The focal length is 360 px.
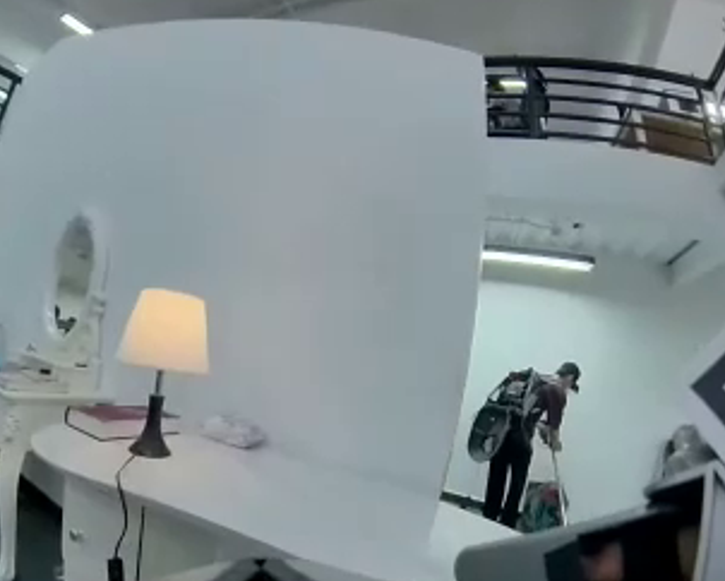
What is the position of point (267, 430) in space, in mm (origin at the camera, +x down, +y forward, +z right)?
(413, 991, -269)

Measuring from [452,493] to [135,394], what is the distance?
307.5 centimetres

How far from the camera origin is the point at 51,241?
62.77 inches

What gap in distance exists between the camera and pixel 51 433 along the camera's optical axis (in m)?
0.572

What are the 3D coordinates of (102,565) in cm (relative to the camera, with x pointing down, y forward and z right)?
(52.5, 44.2, -48.2)

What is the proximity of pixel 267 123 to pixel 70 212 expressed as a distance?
123.6 cm

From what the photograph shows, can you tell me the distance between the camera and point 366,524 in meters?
0.546

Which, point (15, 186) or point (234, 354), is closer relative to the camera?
point (234, 354)

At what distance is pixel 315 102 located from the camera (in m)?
1.267

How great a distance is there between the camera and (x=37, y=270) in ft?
5.197

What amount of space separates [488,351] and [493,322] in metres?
0.273

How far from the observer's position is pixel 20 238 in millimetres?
1752

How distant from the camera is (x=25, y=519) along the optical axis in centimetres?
100.4

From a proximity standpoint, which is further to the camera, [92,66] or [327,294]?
[92,66]

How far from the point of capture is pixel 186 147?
55.24 inches

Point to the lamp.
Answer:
(164, 334)

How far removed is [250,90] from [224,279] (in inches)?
31.38

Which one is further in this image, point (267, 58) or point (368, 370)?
point (267, 58)
